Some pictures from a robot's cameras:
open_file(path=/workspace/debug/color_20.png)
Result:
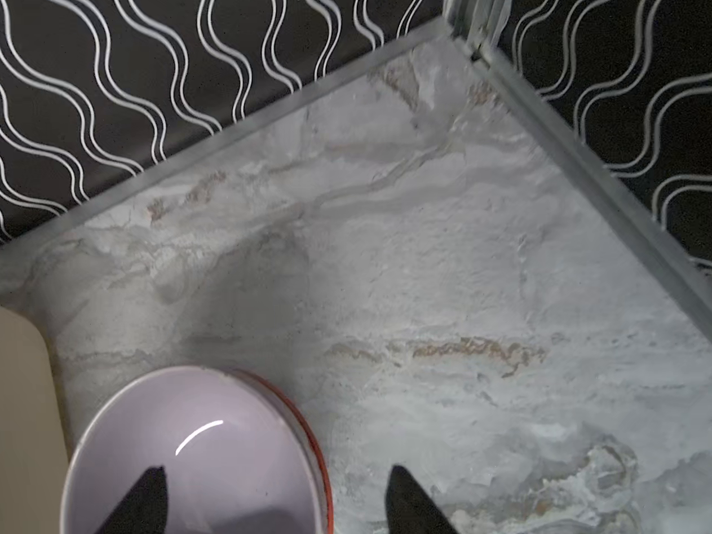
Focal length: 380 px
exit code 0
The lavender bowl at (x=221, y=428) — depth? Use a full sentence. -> Looking through the camera, the lavender bowl at (x=221, y=428) is about 19.0 cm away.
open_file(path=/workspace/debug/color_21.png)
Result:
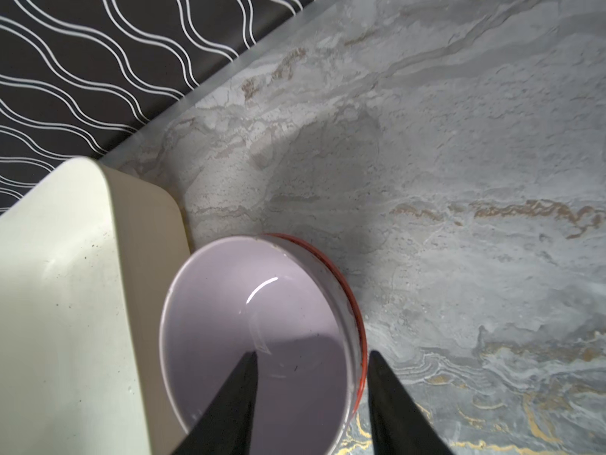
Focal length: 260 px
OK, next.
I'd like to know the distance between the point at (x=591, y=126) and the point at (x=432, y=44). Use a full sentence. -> The straight-line distance between the point at (x=591, y=126) and the point at (x=432, y=44) is 11.2 cm.
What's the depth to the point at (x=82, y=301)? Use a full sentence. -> In this image, the depth of the point at (x=82, y=301) is roughly 30.7 cm.
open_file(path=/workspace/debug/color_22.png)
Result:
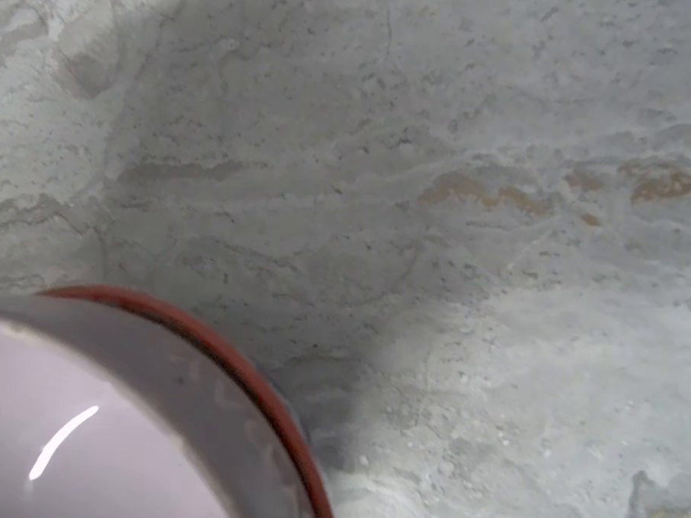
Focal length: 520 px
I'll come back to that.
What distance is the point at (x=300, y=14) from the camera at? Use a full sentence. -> The distance between the camera and the point at (x=300, y=14) comes out to 16.4 cm.
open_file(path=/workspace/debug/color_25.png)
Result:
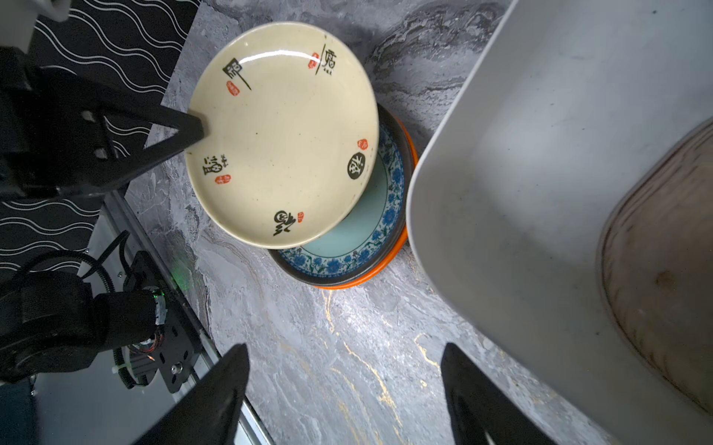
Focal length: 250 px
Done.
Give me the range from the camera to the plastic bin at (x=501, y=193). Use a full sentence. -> The range from the camera to the plastic bin at (x=501, y=193) is 16.9 cm.
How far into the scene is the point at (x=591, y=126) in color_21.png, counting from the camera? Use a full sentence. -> Seen from the camera, the point at (x=591, y=126) in color_21.png lies at a depth of 14.7 cm.
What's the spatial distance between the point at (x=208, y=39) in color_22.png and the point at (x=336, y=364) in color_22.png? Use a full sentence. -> A string stretched from the point at (x=208, y=39) in color_22.png to the point at (x=336, y=364) in color_22.png would measure 10.6 cm.
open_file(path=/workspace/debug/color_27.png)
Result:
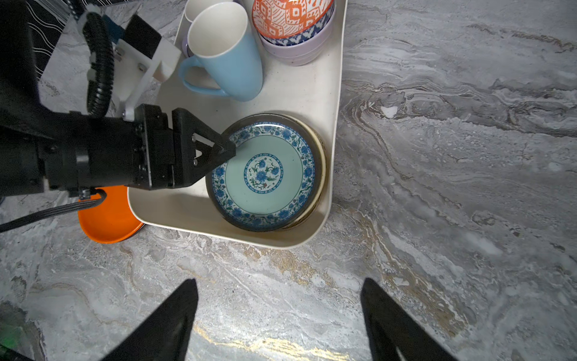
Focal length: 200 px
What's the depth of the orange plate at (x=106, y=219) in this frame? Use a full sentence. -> Looking through the camera, the orange plate at (x=106, y=219) is about 33.7 cm away.
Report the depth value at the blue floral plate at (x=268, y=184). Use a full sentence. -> Measured from the camera, the blue floral plate at (x=268, y=184) is 27.0 cm away.
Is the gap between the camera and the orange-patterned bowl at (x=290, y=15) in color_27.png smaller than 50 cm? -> yes
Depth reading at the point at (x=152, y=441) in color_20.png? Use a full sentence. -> Seen from the camera, the point at (x=152, y=441) in color_20.png lies at a depth of 16.9 cm.
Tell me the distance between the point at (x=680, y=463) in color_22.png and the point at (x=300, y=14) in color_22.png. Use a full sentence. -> The distance from the point at (x=680, y=463) in color_22.png to the point at (x=300, y=14) in color_22.png is 15.8 cm.
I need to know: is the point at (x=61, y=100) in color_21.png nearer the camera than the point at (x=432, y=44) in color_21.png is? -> no
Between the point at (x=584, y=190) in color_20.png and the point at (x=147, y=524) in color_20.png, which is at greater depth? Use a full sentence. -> Between the point at (x=584, y=190) in color_20.png and the point at (x=147, y=524) in color_20.png, the more distant from the lens is the point at (x=584, y=190) in color_20.png.
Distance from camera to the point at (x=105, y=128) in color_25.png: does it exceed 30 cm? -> no
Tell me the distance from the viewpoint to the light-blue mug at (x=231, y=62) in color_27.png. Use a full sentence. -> The z-distance from the camera to the light-blue mug at (x=231, y=62) in color_27.png is 25.7 cm.
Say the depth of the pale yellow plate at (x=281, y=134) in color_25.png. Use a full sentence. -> The camera sees the pale yellow plate at (x=281, y=134) in color_25.png at a depth of 19.7 cm.
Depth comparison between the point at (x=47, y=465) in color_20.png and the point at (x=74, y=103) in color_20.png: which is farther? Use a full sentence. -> Checking the point at (x=47, y=465) in color_20.png against the point at (x=74, y=103) in color_20.png, the farther from the camera turns out to be the point at (x=74, y=103) in color_20.png.
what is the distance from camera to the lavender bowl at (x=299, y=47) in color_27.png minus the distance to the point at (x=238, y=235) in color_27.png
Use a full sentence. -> The range offset of the lavender bowl at (x=299, y=47) in color_27.png beyond the point at (x=238, y=235) in color_27.png is 3.9 cm.
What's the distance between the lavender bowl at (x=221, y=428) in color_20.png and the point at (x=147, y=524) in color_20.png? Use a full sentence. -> The point at (x=147, y=524) in color_20.png lies at a distance from the lavender bowl at (x=221, y=428) in color_20.png of about 12.4 cm.
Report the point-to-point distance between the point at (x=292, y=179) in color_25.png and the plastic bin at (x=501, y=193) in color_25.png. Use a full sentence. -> The segment joining the point at (x=292, y=179) in color_25.png and the plastic bin at (x=501, y=193) in color_25.png has a length of 15.0 cm.
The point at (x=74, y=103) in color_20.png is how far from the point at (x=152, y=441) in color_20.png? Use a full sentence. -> Measured point to point, the point at (x=152, y=441) in color_20.png and the point at (x=74, y=103) in color_20.png are 23.9 cm apart.
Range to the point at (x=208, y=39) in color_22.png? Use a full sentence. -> Looking through the camera, the point at (x=208, y=39) in color_22.png is about 17.1 cm away.
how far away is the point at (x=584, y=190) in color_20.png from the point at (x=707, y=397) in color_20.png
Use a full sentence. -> As the crow flies, the point at (x=707, y=397) in color_20.png to the point at (x=584, y=190) in color_20.png is 12.1 cm.
